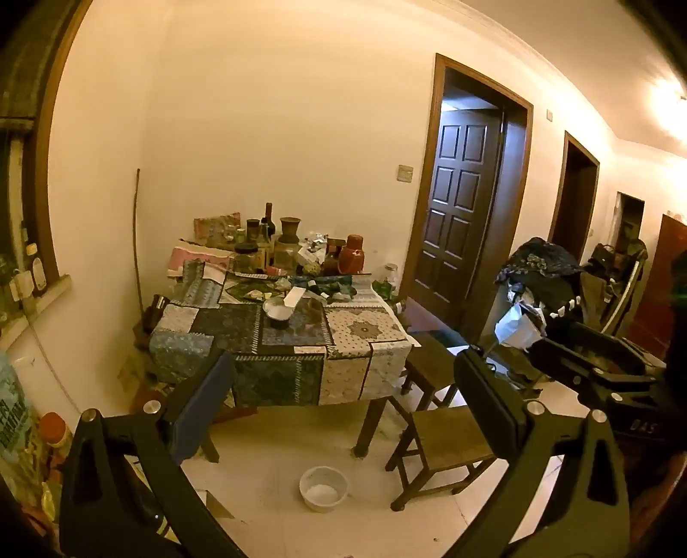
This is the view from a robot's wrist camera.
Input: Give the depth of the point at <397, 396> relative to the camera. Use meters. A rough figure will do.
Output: ~1.38 meters.
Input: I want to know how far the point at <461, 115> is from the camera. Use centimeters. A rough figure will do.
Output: ~175 centimeters.
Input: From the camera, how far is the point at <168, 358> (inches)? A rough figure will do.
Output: ~22 inches.
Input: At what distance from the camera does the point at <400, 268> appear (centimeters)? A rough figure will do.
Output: ~147 centimeters.
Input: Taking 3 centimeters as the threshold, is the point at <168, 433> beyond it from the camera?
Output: Yes.
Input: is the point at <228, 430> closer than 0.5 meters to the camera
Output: No.
